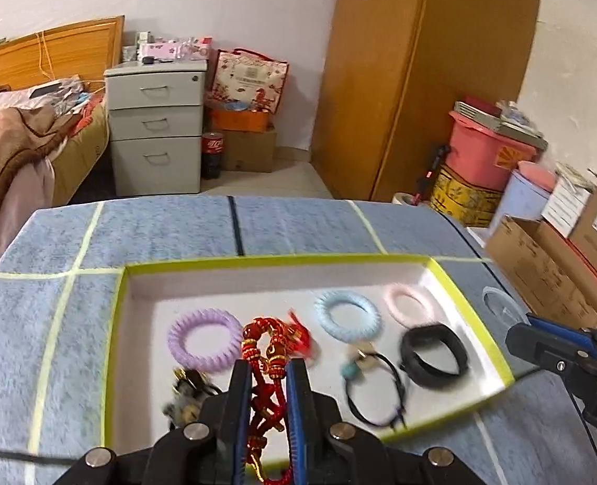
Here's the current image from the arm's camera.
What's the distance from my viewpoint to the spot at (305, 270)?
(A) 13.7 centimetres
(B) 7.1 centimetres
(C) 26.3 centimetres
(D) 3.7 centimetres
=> C
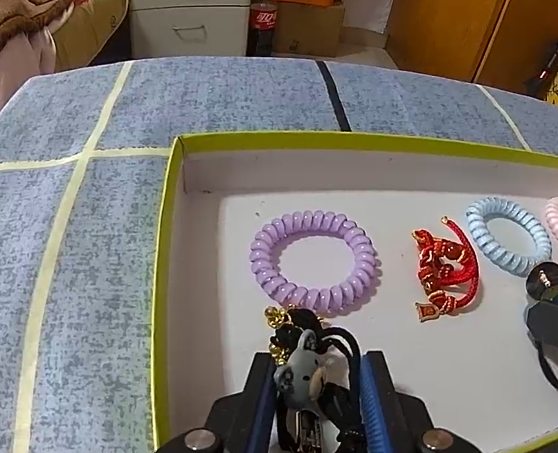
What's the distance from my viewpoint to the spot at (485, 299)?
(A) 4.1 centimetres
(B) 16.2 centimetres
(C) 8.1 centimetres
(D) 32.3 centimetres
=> B
